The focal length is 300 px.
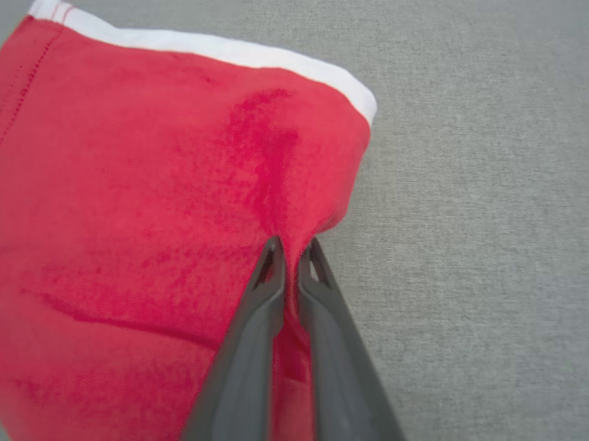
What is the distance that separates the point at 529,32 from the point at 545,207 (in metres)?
0.145

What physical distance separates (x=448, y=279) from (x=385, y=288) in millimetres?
30

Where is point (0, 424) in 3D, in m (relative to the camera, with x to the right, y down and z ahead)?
(-0.119, 0.083, 0.111)

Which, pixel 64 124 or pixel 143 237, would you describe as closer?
pixel 143 237

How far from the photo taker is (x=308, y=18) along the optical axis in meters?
0.206

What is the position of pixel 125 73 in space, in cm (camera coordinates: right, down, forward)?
(-9.5, -8.3, 16.3)

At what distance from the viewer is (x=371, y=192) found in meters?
0.156

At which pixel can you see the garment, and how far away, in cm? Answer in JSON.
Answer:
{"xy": [131, 215], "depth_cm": 12.2}

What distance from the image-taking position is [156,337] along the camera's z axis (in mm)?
118

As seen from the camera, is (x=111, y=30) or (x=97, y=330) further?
(x=111, y=30)

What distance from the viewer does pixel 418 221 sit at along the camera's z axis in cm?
15.3

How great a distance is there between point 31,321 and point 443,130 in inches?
8.62

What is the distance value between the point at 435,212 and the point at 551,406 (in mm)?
95

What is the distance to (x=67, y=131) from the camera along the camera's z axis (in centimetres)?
14.8

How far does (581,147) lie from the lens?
18.0 cm

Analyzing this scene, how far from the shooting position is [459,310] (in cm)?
13.9

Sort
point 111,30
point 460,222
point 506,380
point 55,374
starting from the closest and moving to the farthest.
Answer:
point 55,374, point 506,380, point 460,222, point 111,30

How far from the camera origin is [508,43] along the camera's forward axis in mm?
210
